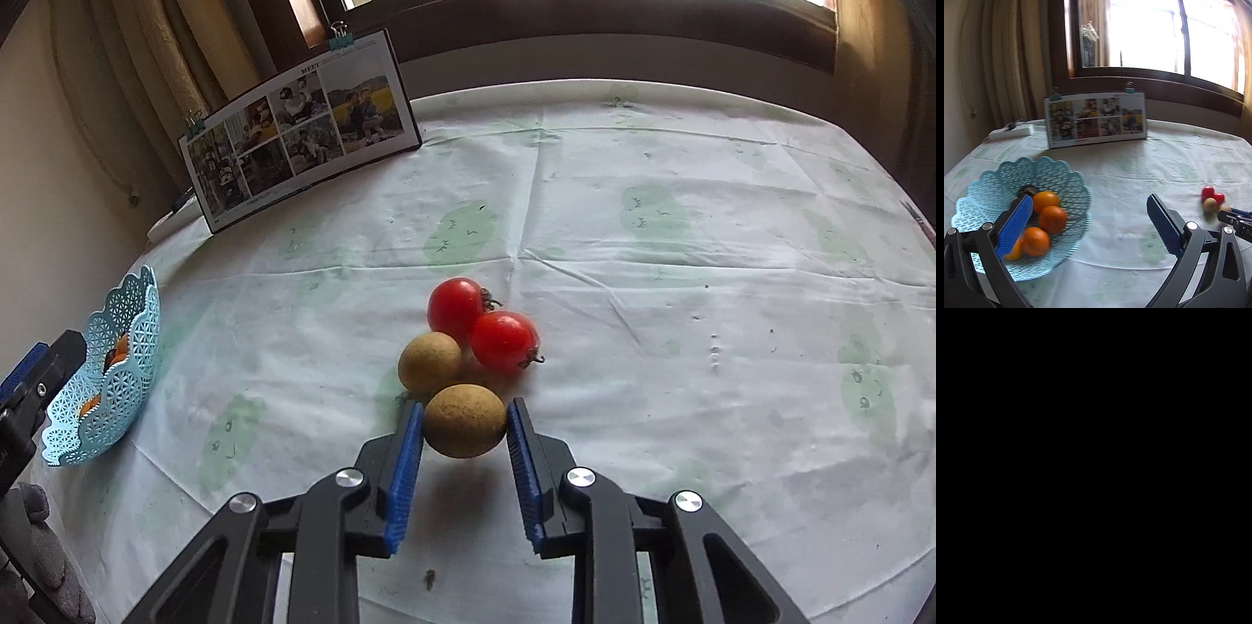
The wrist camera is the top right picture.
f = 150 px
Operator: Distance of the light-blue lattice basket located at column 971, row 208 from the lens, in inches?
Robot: I'd estimate 6.3in.
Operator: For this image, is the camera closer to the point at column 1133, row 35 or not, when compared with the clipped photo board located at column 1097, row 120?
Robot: no
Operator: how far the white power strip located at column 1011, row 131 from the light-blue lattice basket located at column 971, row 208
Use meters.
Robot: About 0.363m apart.
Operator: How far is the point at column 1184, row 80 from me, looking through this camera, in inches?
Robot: Estimated at 28.5in.
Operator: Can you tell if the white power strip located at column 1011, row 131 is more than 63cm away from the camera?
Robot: no
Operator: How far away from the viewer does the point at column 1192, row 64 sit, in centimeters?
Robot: Depth: 66.3cm.
